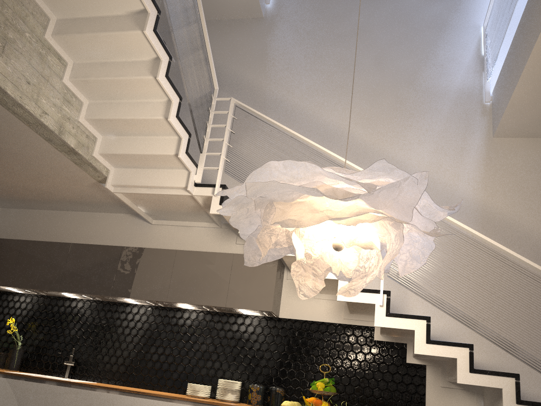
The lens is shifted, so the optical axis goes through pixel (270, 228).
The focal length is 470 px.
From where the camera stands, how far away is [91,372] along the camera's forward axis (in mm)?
4790

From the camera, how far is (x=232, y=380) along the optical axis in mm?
4223

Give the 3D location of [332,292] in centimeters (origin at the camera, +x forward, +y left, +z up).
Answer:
(443, -59, -60)

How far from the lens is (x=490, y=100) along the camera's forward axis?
4.90 metres

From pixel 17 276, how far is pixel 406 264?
432 centimetres

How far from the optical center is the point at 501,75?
4.57 m

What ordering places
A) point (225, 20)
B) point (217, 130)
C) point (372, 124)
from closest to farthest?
point (372, 124)
point (217, 130)
point (225, 20)

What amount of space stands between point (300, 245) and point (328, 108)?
3648 millimetres

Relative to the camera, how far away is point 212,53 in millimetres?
5920

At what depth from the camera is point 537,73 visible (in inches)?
151

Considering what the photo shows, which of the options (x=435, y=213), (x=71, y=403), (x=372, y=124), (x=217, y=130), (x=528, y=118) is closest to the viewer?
(x=435, y=213)

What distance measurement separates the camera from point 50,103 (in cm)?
359

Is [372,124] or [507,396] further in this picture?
[372,124]

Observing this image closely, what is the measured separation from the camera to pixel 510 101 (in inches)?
166

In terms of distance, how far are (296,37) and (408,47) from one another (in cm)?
135

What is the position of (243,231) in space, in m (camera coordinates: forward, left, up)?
(2.32, 0.13, -0.02)

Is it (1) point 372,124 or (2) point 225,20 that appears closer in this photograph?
(1) point 372,124

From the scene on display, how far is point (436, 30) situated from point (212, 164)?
2.99 m

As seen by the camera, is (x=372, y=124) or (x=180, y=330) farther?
(x=372, y=124)

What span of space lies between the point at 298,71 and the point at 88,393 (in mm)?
4098

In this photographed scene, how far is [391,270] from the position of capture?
359 cm

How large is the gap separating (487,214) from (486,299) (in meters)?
1.43

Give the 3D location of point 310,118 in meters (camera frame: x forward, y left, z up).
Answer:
(5.31, -0.45, 1.25)
